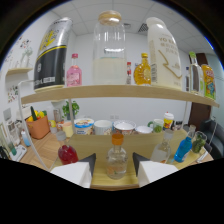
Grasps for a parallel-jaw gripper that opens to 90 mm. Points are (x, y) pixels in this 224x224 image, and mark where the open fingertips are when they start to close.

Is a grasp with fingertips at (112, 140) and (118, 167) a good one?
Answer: Yes

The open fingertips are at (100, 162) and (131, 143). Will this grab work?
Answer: Yes

